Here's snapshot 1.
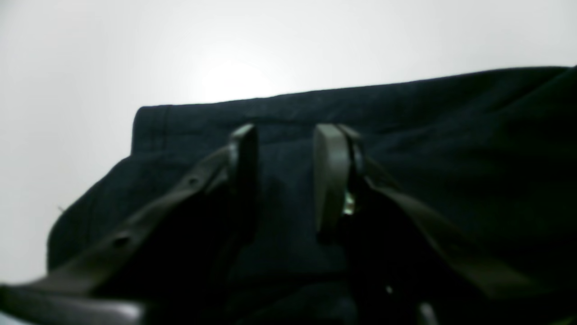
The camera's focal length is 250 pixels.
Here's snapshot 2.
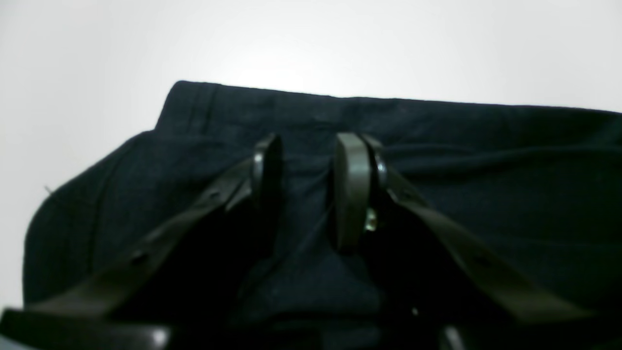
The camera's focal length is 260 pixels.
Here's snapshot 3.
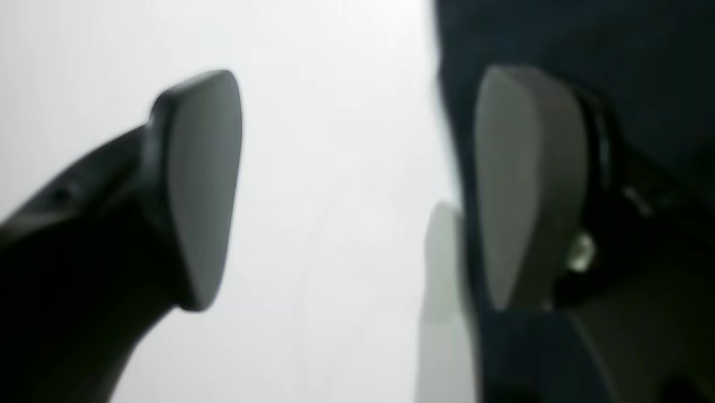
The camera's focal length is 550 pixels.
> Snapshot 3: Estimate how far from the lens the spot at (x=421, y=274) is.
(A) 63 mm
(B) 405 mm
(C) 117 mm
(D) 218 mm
D
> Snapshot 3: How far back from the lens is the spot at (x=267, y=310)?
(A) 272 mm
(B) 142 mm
A
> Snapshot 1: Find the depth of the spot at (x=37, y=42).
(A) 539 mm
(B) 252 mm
B
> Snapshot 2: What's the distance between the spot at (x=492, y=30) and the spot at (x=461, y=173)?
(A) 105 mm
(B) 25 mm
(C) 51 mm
A
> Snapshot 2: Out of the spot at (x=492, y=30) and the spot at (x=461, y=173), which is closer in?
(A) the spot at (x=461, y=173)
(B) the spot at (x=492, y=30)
A
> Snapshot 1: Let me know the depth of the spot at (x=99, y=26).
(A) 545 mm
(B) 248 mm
B
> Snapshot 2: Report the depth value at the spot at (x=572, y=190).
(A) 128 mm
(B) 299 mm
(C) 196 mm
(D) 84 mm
A
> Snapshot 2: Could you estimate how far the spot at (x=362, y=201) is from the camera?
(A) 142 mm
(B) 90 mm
B
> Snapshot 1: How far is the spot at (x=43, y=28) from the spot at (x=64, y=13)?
27 mm.
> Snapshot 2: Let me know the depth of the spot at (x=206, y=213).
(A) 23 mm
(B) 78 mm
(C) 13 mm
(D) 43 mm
B
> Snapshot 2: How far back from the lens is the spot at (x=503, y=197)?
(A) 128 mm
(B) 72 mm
A
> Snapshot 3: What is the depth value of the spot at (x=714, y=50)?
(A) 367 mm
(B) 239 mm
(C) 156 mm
C
